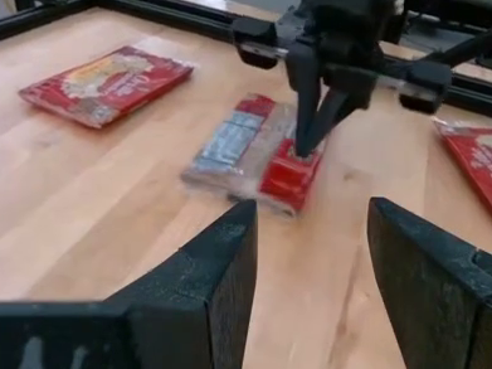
How far do I shift left or right to line up with the red packet near (101,90)? A rough figure will do. Looks like 0.19 m left.
How far forward along the gripper's axis does the popcorn bag near (246,165) sit relative to the gripper's fingertips? A rough figure will do. Something like 0.23 m.
What is the remaining forward travel for the fingers to reach the red packet near (101,90)? A rough figure will do. 0.32 m forward.
